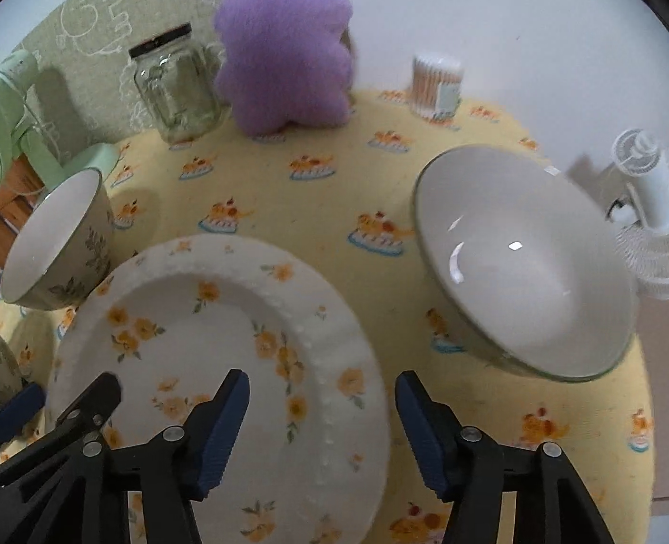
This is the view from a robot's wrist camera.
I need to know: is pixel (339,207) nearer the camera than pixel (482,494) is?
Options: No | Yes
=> No
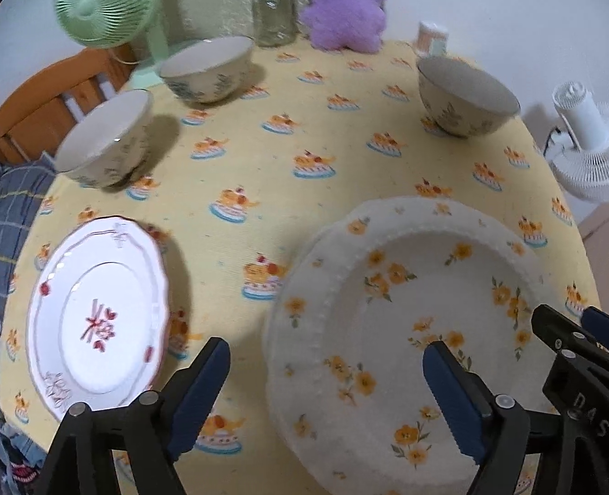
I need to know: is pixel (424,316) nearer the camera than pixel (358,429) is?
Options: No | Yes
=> No
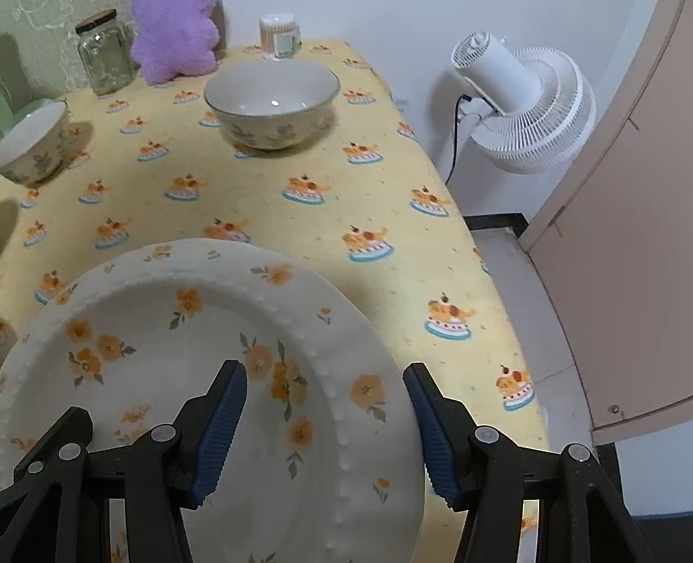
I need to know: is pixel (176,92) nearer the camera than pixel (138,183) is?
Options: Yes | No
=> No
